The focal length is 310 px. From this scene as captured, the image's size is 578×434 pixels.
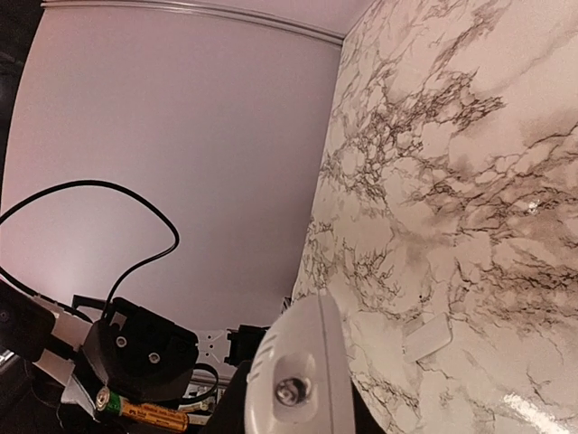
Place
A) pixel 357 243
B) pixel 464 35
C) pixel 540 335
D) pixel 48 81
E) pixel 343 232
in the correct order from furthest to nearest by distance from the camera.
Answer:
1. pixel 48 81
2. pixel 343 232
3. pixel 357 243
4. pixel 464 35
5. pixel 540 335

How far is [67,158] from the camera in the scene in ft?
2.294

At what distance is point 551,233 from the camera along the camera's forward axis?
0.462 ft

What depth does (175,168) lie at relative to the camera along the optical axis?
747 millimetres

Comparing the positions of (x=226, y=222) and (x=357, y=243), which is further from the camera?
(x=226, y=222)

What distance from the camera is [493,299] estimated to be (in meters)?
0.179

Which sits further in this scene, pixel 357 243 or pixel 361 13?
pixel 361 13

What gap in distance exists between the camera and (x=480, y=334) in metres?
0.182

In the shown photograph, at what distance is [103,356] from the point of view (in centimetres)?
11.6

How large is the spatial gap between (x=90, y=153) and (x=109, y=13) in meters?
0.421

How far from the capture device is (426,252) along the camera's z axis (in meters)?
0.274

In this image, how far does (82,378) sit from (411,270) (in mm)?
294

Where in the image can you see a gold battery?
(149,415)

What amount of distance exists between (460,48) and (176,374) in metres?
0.368

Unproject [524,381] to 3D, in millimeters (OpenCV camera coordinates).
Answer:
(149, 102, 131)

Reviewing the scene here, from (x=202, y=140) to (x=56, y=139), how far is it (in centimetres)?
43.0

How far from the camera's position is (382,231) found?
0.374 m

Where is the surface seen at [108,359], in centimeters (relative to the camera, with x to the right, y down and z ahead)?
(-7.9, 6.6, 11.7)
